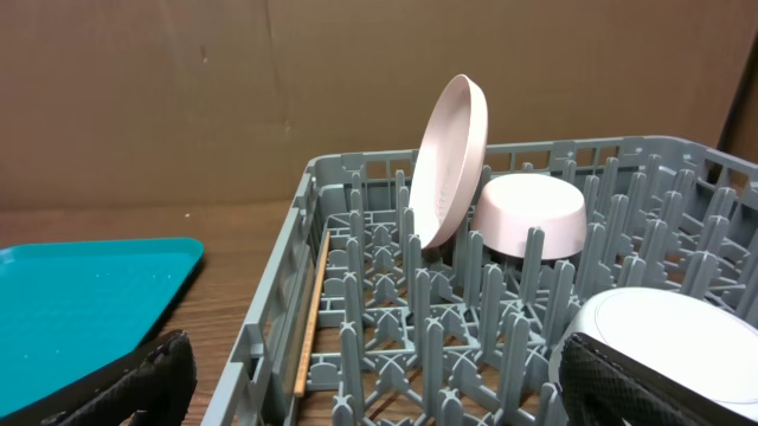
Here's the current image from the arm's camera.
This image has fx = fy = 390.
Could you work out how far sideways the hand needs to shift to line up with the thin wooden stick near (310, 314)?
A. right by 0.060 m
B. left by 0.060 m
B.
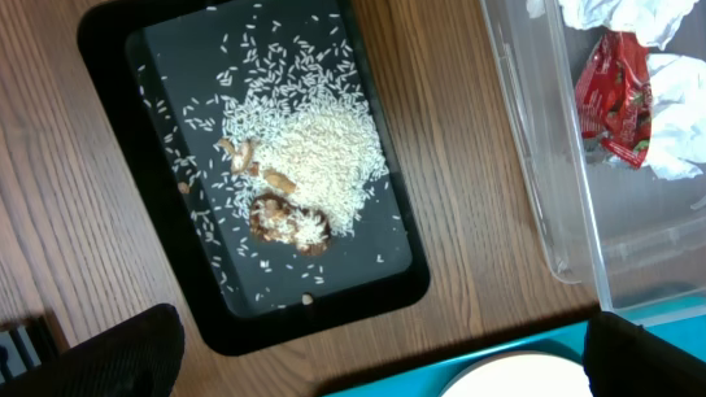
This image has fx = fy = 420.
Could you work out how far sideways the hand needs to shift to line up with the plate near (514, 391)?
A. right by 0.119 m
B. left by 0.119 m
A.
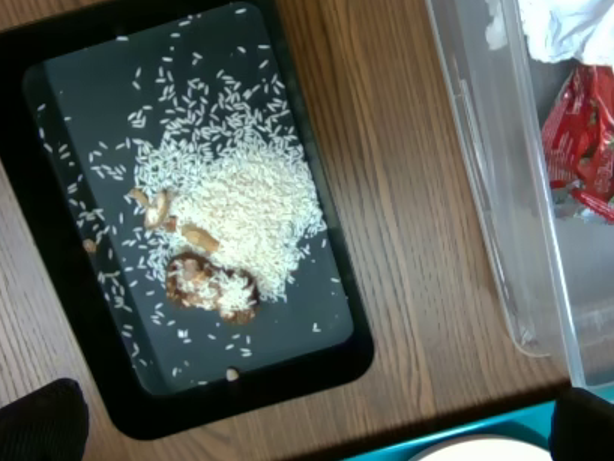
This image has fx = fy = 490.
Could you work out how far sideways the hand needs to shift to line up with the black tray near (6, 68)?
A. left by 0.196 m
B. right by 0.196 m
A.
